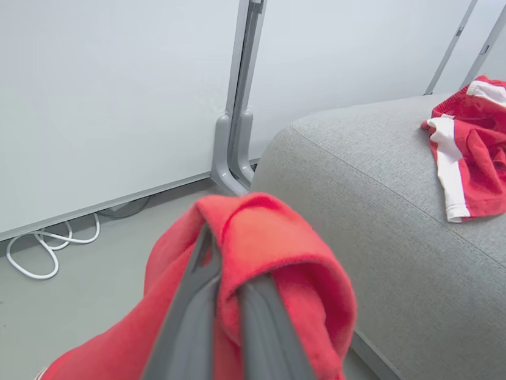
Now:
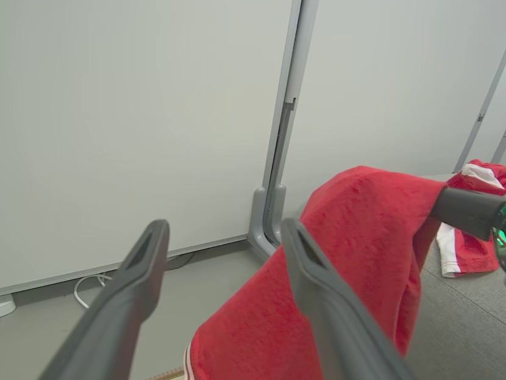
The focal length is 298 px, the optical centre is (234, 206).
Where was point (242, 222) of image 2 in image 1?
[204, 158]
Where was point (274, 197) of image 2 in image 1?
[239, 127]
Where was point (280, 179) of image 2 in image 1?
[246, 104]
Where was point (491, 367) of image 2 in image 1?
[498, 325]
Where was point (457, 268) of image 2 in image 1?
[466, 211]
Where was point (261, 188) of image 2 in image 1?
[224, 117]
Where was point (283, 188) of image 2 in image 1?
[249, 115]
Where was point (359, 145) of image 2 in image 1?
[334, 62]
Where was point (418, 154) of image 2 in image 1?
[393, 74]
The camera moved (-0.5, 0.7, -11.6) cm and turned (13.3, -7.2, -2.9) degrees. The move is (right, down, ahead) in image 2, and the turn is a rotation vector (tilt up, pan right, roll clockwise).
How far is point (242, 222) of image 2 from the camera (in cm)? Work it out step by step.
Same point in image 1: (204, 158)
Lens distortion: small
With the camera's turn undone = (204, 158) rotated by (-13.3, 7.2, 2.9) degrees = (243, 227)
Disparity in y = 227 - 222 = 5 px, too small to triangulate
Estimated depth ≈ 93.0 cm
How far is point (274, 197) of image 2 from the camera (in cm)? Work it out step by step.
Same point in image 1: (239, 127)
Lens distortion: small
With the camera's turn undone = (239, 127) rotated by (-13.3, 7.2, 2.9) degrees = (278, 199)
Disparity in x = 278 - 274 = 4 px, too small to triangulate
Estimated depth ≈ 94.2 cm
